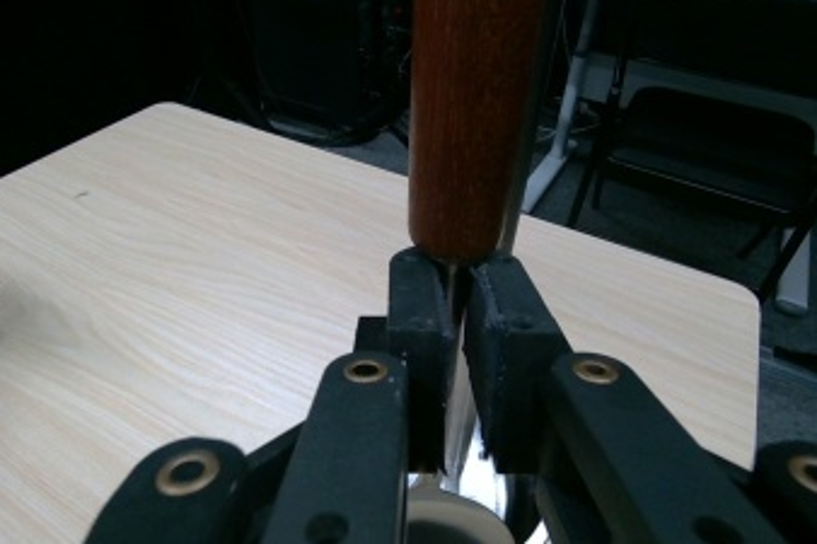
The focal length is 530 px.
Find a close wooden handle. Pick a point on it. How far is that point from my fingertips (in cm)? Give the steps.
Where the fingertips would meet: pixel (446, 286), depth ≈ 11.2 cm
Close wooden handle: pixel (479, 3), depth ≈ 7.0 cm
Forward = object depth − fingertip depth = 7.0 − 11.2 = -4.2 cm
Right of the fingertips ≈ 0.1 cm
Down from the fingertips ≈ -4.0 cm
Distance = √(forward² + right² + down²) = √((-4.2)² + 0.1² + (-4.0)²) = 5.8 cm
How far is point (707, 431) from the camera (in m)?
0.384
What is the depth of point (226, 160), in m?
0.654
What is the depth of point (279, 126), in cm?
202.0
